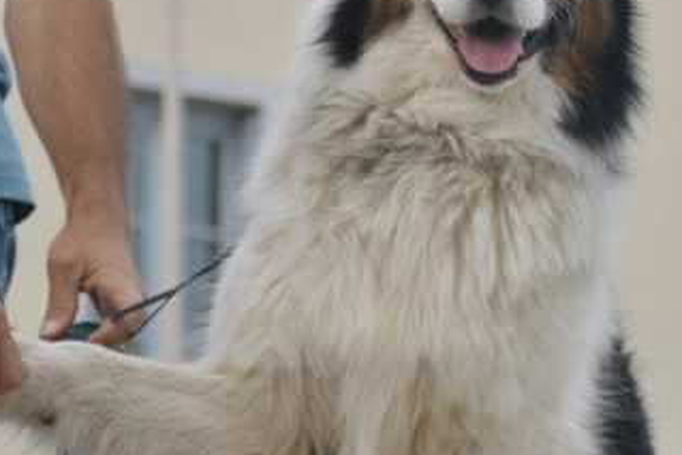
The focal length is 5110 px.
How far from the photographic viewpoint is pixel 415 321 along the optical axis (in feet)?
25.8

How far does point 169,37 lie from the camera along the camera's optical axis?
23916 mm

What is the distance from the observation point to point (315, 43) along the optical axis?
8403 millimetres

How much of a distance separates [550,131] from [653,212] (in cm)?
2057

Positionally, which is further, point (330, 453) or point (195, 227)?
point (195, 227)

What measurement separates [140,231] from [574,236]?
17.9m

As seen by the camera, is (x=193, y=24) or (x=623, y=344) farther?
(x=193, y=24)

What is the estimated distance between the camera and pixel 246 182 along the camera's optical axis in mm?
8375

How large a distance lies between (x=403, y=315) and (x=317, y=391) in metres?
0.18

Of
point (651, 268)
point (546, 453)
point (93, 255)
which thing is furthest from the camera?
point (651, 268)

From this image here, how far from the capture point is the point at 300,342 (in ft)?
25.7

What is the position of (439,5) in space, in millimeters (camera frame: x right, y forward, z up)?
(156, 8098, 353)

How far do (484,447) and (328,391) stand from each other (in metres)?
0.25

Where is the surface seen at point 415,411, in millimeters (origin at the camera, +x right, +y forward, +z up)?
(115, 7832, -282)

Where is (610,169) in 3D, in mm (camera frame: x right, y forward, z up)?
(435, 8252, 93)

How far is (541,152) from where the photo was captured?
8.14 m

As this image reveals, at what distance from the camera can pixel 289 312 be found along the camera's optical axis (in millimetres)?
7850

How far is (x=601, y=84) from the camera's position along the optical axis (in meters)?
8.26

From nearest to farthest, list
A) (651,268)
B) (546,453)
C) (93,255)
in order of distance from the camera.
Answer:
(93,255)
(546,453)
(651,268)

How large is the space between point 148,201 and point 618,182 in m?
17.7

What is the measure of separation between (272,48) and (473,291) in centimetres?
1898

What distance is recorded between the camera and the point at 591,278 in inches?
317

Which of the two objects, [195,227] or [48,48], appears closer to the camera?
[48,48]
